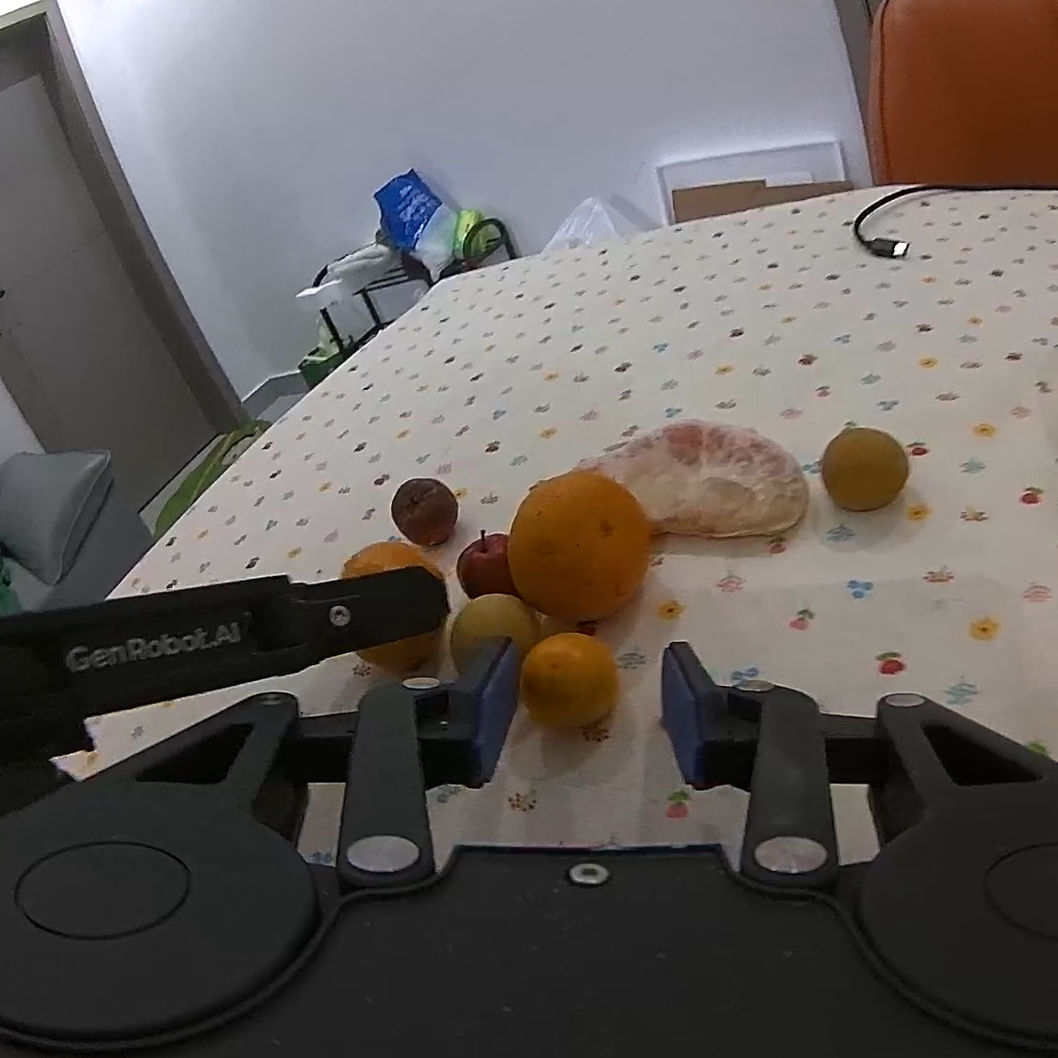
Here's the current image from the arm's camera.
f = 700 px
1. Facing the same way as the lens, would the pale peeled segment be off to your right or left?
right
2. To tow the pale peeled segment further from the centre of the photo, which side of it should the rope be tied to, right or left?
right
